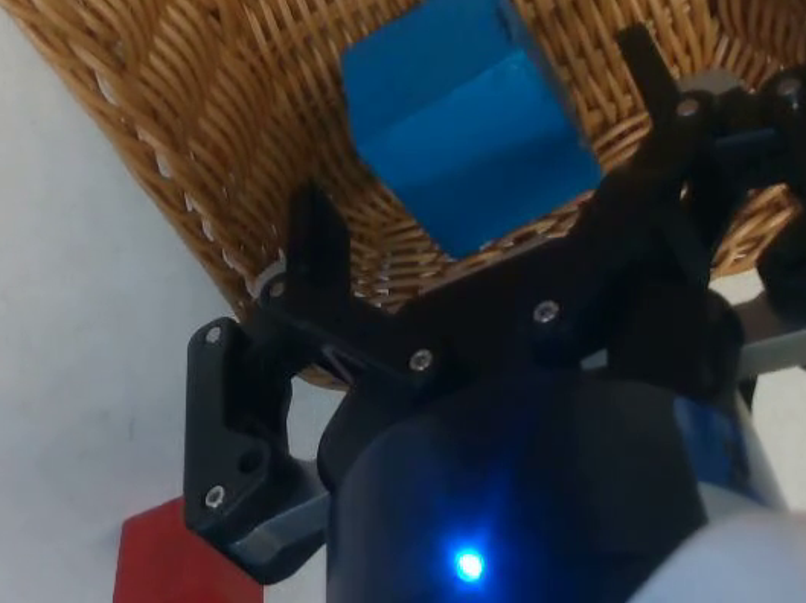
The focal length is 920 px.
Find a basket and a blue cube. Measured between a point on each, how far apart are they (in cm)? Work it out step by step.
Basket: at (195, 2), depth ≈ 25.6 cm
Blue cube: at (463, 124), depth ≈ 23.4 cm
Difference in the image plane ≈ 8.0 cm
Depth difference = 25.6 − 23.4 = 2.2 cm
Total distance = √(difference in the image plane² + depth difference²) = √(8.0² + 2.2²) = 8.3 cm
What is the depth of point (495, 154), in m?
0.241
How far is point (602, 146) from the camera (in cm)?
30.0
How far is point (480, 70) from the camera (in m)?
0.226
